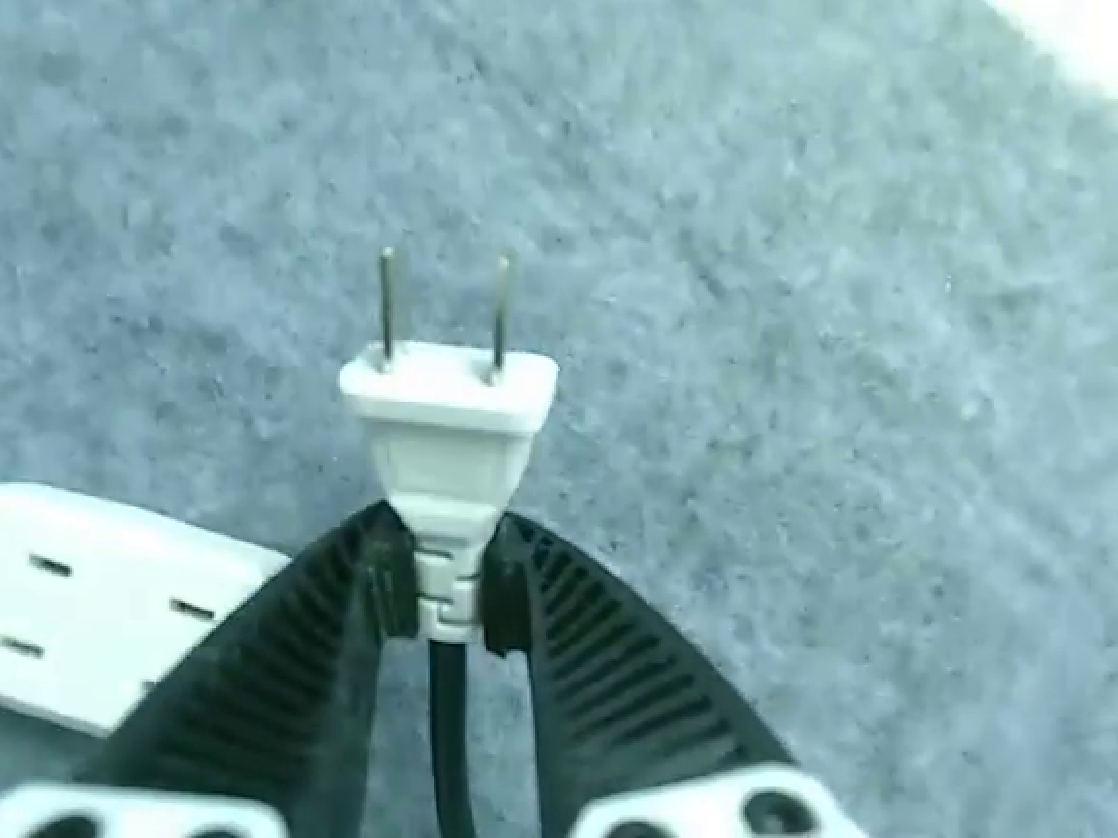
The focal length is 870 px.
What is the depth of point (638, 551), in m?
0.154
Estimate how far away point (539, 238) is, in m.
0.159
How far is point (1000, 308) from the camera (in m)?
0.164
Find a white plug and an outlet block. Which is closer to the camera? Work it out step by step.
White plug: at (448, 420), depth ~ 11.4 cm
Outlet block: at (69, 607), depth ~ 14.5 cm
Depths: 11.4 < 14.5
Answer: white plug
